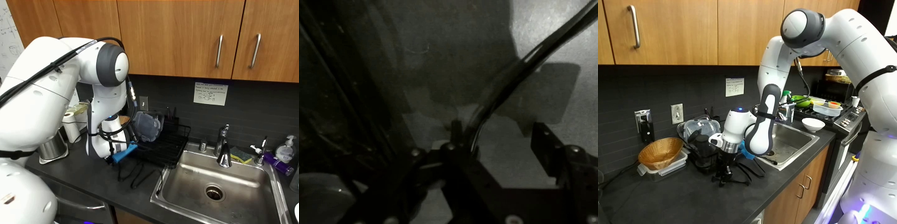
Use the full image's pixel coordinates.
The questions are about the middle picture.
Question: What's the extra depth of pixel [374, 65] beyond pixel [596, 25]?
Answer: 1.3 inches

Question: I wonder if pixel [489, 31] is further away from the camera than pixel [434, 90]. Return a boolean.
Answer: False

Question: Tell me how far into the scene pixel [342, 36] sits, measured from the camera.
Answer: 6.1 inches

Question: what is distance between pixel [495, 103] and pixel [596, 25]
Answer: 3.1 inches

